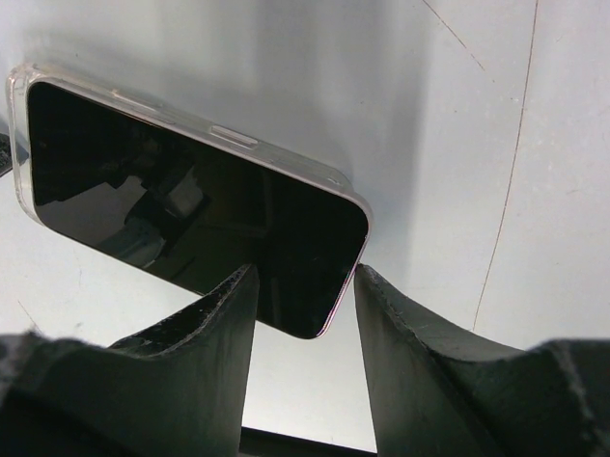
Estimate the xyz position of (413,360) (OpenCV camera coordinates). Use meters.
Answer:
(0.020, 0.024, 0.069)

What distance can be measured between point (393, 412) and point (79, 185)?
0.153 meters

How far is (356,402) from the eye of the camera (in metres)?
0.198

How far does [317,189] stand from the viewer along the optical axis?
0.141m

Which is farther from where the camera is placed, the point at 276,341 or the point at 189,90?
the point at 276,341

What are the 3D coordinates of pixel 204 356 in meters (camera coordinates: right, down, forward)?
(-0.020, 0.026, 0.077)

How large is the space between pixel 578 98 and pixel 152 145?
149mm

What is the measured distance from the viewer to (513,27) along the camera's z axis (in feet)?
0.387

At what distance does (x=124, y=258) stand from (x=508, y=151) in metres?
0.164

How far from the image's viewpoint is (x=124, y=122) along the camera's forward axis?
14.7cm

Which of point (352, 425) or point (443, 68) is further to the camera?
point (352, 425)

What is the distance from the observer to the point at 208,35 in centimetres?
14.1

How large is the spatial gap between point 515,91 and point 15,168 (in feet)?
0.705

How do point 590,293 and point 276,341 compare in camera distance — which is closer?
point 590,293

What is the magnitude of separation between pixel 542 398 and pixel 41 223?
21.2 cm

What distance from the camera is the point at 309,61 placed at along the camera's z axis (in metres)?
0.137

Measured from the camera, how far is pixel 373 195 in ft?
0.495

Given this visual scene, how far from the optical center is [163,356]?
63 mm

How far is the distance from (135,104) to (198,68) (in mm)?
31

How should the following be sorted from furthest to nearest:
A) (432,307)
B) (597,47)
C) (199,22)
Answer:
(432,307) → (199,22) → (597,47)

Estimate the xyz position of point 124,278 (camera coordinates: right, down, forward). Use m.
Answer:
(-0.095, 0.026, 0.201)

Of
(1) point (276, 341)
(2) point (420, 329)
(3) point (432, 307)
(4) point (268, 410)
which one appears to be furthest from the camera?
(4) point (268, 410)

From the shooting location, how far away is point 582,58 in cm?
11.7
